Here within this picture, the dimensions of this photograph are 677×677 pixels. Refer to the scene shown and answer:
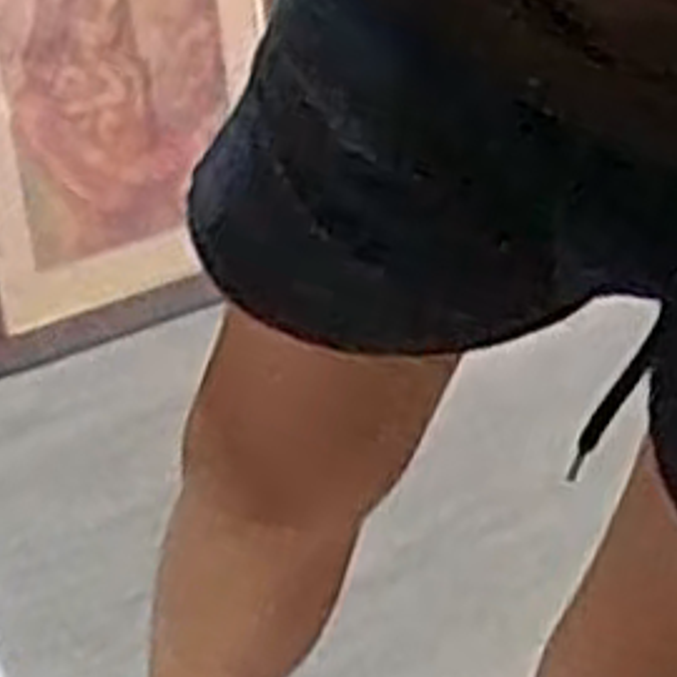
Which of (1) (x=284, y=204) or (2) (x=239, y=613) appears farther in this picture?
(2) (x=239, y=613)

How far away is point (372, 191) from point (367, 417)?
146 mm

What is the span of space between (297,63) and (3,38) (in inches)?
35.77

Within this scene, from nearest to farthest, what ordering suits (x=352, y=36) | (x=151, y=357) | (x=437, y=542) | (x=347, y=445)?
(x=352, y=36) < (x=347, y=445) < (x=437, y=542) < (x=151, y=357)

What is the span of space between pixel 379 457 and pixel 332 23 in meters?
0.229

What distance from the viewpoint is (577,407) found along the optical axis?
143.7 centimetres

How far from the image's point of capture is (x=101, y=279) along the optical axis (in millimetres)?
1620

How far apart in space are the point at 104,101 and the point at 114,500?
0.413 meters

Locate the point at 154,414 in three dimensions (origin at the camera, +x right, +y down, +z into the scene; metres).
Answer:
(-0.165, 0.068, 1.466)

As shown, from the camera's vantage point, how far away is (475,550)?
137.3 cm

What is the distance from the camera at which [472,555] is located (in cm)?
136.9

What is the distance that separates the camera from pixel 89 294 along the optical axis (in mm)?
1614

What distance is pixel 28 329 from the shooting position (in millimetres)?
1584

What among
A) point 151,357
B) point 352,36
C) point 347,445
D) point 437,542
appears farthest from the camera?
point 151,357

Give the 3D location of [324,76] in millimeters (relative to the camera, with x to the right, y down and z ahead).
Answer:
(-6, -103, 656)

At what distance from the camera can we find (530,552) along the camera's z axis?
4.521ft

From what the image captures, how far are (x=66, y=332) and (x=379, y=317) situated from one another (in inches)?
37.55

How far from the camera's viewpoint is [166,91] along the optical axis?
162.2cm

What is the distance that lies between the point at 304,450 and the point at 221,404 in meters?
0.044

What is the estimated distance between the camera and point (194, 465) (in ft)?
2.635

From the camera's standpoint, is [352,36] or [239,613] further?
[239,613]

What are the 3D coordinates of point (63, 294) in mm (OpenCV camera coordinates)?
(-267, -43, 1598)
